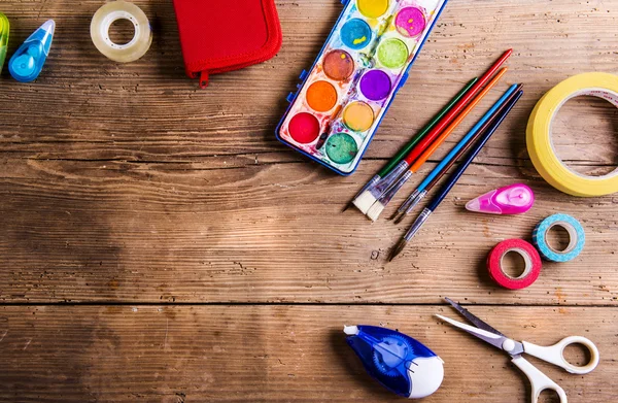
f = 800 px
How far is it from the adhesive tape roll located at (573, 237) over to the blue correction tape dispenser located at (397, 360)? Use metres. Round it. 0.19 m
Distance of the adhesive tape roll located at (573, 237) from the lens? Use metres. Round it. 0.68 m
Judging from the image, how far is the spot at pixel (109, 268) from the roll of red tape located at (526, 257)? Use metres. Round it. 0.36 m
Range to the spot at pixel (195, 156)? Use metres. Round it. 0.70 m
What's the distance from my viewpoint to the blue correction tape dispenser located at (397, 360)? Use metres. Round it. 0.65 m
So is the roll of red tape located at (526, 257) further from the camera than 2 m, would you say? no
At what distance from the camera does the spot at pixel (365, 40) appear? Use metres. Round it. 0.69 m
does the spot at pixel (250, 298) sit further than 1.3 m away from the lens no
